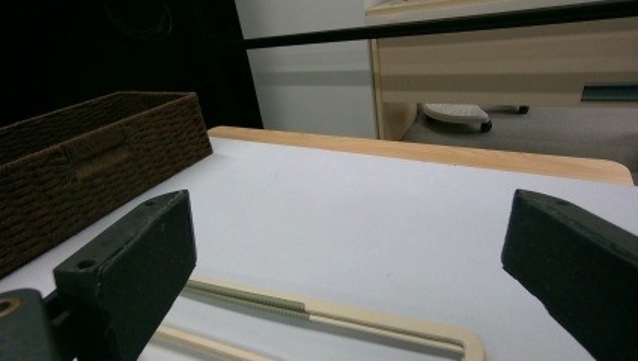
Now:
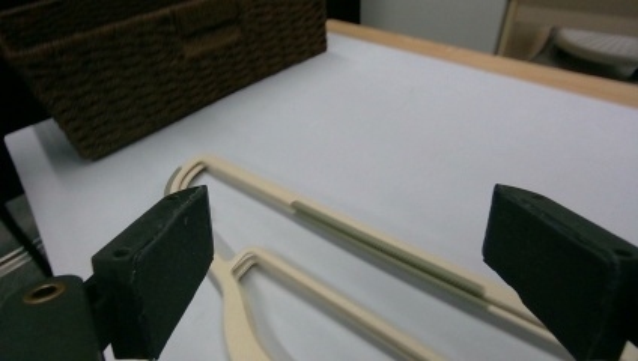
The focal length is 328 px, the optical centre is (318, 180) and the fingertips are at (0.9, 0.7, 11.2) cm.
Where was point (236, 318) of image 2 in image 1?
out of view
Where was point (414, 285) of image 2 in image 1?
[258, 316]
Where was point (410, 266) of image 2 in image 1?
[252, 302]
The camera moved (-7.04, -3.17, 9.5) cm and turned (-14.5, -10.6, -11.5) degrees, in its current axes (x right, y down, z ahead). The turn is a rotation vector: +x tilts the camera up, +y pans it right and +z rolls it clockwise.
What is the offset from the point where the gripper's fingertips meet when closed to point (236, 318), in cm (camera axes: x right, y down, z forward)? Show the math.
Match in image 1: out of view, so can't triangulate
Estimated depth ≈ 21.2 cm
Right of the camera = (x - centre x) × depth / focal length = (236 - 318) × 21.2 / 328 = -5.3 cm
Down from the camera = (y - centre y) × depth / focal length = (318 - 180) × 21.2 / 328 = 8.9 cm
From the fingertips = (right, down, depth) - fingertips = (-5.3, 8.9, 21.2) - (0.9, 0.7, 11.2) = (-6.2, 8.2, 10.0) cm
Is that point where the fingertips would close? no
